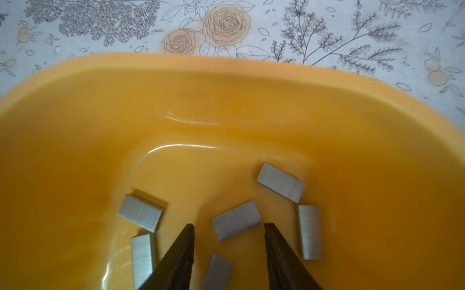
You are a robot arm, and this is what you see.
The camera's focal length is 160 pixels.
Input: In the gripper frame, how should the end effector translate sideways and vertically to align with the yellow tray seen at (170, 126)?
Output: 0.034m left, 0.051m up
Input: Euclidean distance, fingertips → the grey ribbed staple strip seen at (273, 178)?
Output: 0.040m
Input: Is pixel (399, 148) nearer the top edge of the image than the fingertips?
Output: yes
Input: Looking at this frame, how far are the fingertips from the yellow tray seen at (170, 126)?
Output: 0.068m
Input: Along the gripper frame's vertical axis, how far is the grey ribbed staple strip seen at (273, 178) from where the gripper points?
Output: 0.023m up
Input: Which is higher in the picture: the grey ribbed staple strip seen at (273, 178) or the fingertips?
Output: the grey ribbed staple strip seen at (273, 178)
